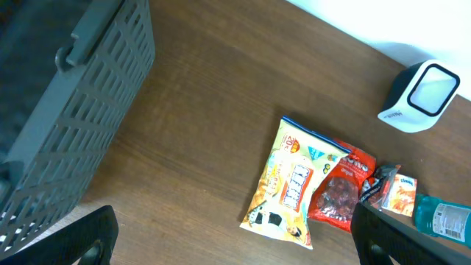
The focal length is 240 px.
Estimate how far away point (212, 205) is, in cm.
44.8
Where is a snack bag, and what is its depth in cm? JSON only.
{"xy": [306, 154], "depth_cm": 43.3}
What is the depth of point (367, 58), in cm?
51.8
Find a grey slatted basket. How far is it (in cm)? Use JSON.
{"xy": [61, 116], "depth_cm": 21.5}
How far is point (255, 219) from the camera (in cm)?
43.6
